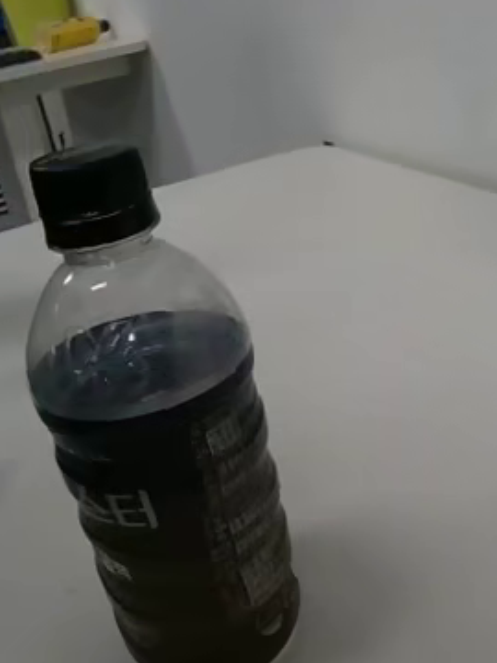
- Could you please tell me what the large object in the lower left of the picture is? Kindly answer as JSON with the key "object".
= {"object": "plastic bottle with a black cap"}
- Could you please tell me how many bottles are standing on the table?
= There is one bottle on the table.
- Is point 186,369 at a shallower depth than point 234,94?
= Yes.
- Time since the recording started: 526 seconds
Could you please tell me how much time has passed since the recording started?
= 526 seconds
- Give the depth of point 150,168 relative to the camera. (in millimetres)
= 1889
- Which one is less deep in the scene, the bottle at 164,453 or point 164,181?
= bottle at 164,453
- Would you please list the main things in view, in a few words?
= Bottle, white table, wall, shelf, yellow object
